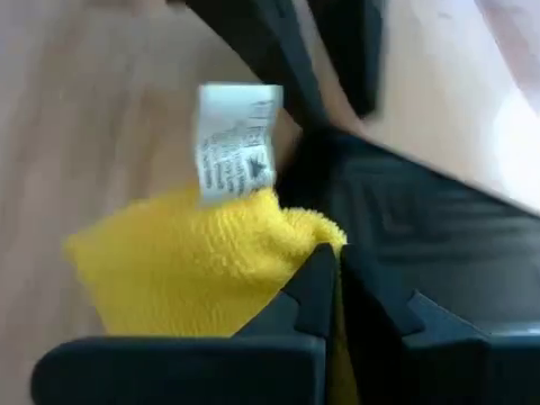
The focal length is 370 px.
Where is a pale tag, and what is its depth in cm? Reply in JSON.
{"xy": [237, 106], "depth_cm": 11.0}
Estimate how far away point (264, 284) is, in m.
0.101
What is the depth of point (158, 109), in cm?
14.4
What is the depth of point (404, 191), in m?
0.143
